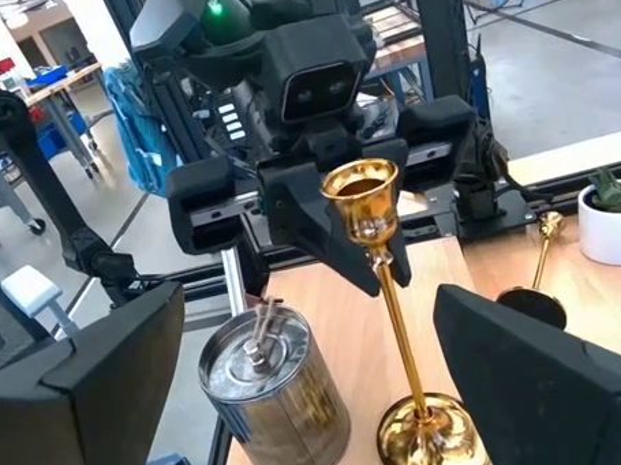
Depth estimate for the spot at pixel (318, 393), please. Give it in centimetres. About 27.2 centimetres.
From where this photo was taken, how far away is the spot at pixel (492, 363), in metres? About 0.087 metres.
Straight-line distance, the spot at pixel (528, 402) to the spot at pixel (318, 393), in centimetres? About 21.0 centimetres.
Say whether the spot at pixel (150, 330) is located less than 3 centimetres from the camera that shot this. No.
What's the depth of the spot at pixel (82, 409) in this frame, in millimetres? About 59 millimetres.
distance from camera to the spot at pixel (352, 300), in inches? About 16.3 inches.
